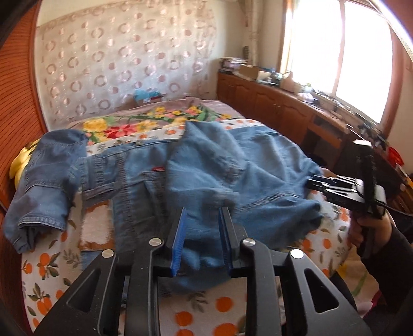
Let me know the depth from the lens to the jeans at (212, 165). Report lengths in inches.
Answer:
Roughly 10 inches from the viewpoint.
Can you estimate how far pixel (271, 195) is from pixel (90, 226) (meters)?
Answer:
That's roughly 0.25 meters.
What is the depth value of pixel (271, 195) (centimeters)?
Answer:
It's roughly 22 centimeters from the lens.
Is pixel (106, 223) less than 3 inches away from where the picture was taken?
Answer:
No
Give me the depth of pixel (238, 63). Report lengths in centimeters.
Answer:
Somewhere near 163 centimeters.
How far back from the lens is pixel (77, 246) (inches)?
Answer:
Close to 6 inches.
